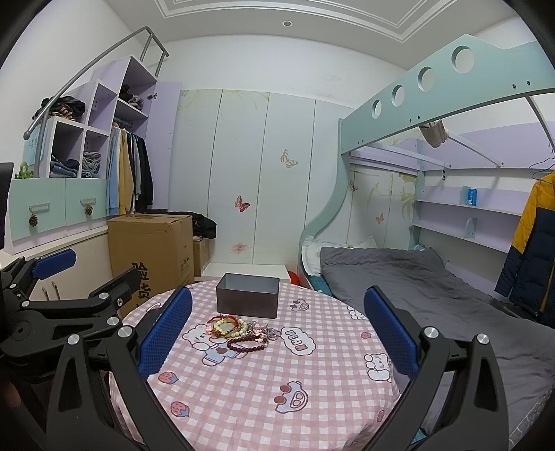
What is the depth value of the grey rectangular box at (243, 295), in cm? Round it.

Around 45 centimetres

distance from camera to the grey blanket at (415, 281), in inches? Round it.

Around 44 inches

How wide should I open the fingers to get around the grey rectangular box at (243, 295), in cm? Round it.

Around 14 centimetres

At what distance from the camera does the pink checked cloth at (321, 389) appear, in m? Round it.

Around 0.25 metres

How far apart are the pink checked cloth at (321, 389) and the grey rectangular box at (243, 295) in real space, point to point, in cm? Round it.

Around 26 centimetres

